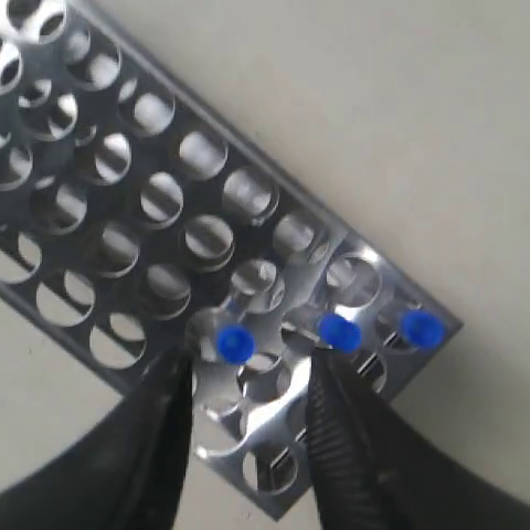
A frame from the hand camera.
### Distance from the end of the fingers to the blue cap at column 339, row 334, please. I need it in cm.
approx. 7.8 cm

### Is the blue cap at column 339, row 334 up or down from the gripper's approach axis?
down

